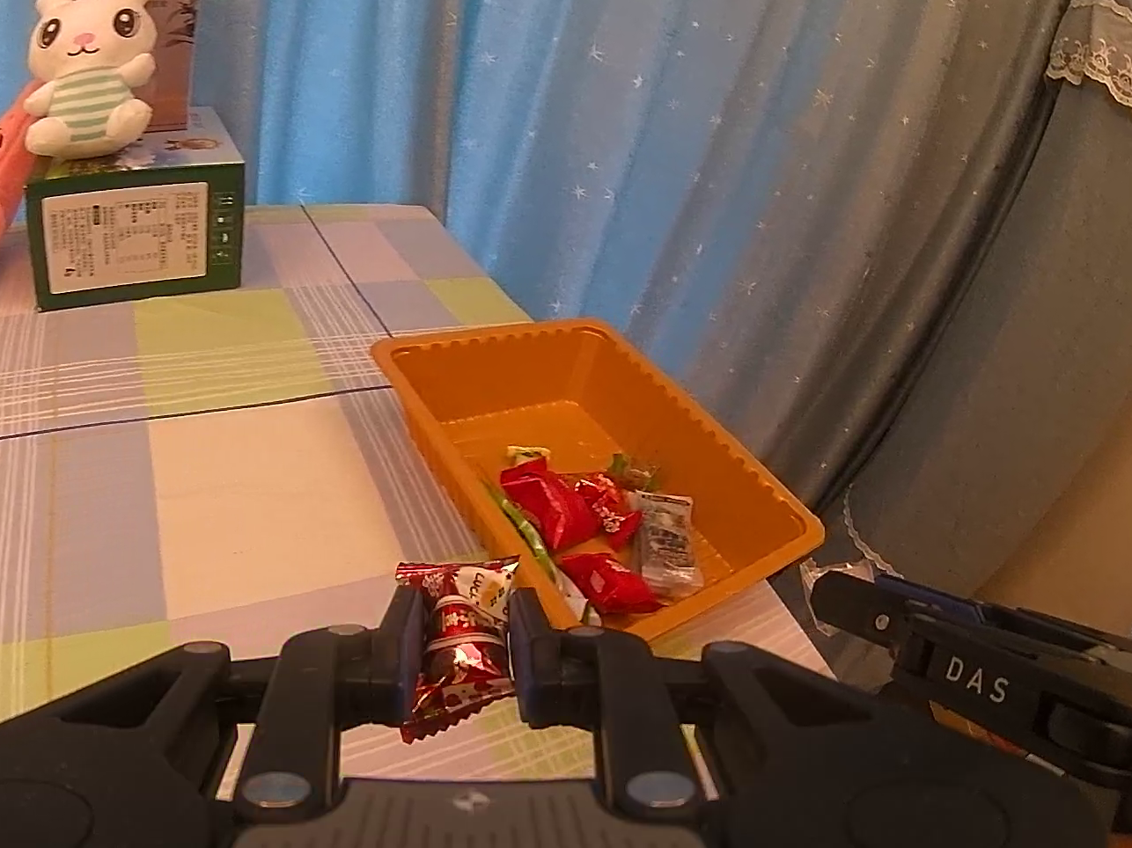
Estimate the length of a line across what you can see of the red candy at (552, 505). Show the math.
Real size: about 6.5 cm
Endpoints: (520, 464), (580, 541)
Apparent size = sqrt((580 - 520)^2 + (541 - 464)^2) = 98 px
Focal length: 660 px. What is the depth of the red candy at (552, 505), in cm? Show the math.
Depth = focal length * real size / apparent size = 660 * 6.5 / 98 = 43.8 cm
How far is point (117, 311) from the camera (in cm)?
53.2
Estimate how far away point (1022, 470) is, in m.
0.859
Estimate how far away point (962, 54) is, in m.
0.775
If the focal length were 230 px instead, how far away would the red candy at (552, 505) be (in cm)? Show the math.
Depth = focal length * real size / apparent size = 230 * 6.5 / 98 = 15.3 cm
